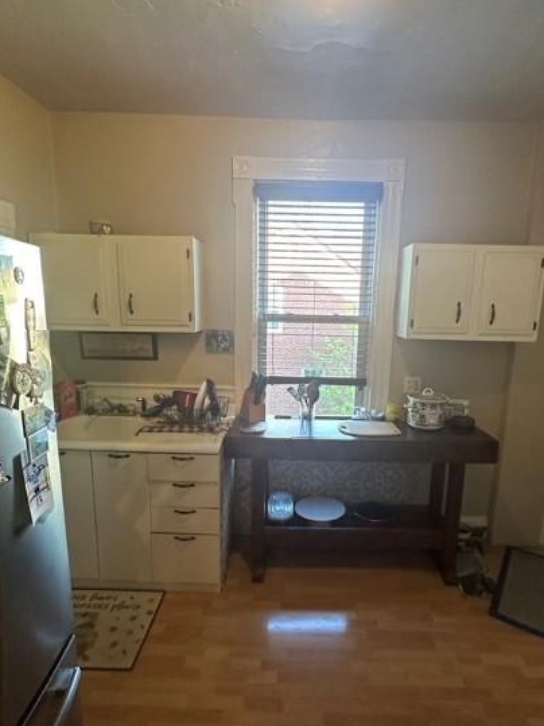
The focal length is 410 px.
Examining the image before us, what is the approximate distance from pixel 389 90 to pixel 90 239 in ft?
5.89

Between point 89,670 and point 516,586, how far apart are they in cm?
232

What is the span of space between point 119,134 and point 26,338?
2.08m

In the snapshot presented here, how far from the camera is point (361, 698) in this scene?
1617mm

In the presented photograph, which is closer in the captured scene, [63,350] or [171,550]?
[171,550]

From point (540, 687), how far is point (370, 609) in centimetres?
80

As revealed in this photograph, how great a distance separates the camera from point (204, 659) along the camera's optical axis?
5.98 ft

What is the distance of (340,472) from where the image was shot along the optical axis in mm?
2767

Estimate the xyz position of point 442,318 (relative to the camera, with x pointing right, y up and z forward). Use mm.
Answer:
(1014, 254, 2358)

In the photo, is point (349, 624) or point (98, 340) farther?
point (98, 340)

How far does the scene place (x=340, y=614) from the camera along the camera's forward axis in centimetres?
207

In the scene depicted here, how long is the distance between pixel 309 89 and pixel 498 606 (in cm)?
295

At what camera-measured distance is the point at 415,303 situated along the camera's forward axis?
2.36 meters

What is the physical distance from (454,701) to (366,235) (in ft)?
8.14

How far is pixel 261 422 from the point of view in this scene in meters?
2.48

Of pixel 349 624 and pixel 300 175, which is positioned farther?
pixel 300 175

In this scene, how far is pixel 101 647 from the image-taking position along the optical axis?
1.90 meters

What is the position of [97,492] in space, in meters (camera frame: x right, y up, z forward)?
(-0.94, -0.71, 2.23)

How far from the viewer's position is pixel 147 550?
2.26 metres

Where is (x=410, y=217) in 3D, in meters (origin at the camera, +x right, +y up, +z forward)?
(0.88, 0.90, 2.56)

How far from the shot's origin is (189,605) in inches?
85.2
